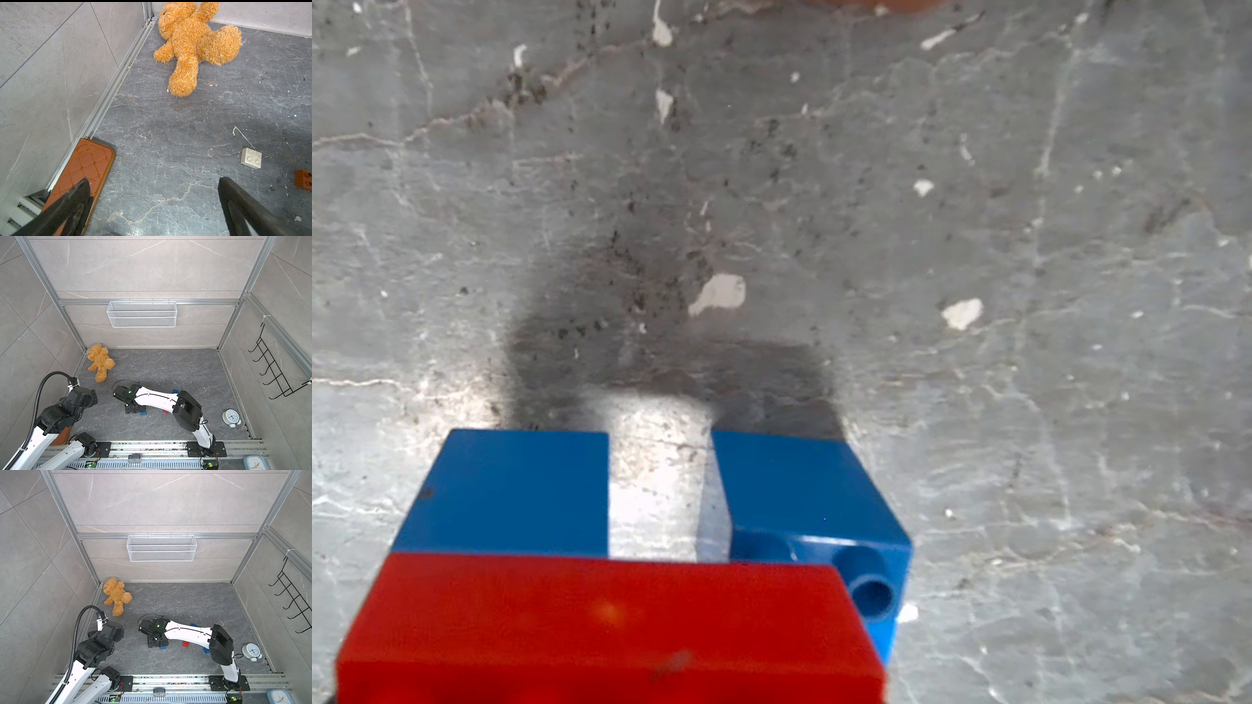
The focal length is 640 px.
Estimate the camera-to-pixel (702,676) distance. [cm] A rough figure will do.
8
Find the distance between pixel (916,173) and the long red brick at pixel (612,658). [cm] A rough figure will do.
11
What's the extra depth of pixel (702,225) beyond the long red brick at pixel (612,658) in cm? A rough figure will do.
6
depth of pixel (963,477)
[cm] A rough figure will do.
16
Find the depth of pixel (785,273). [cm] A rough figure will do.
14
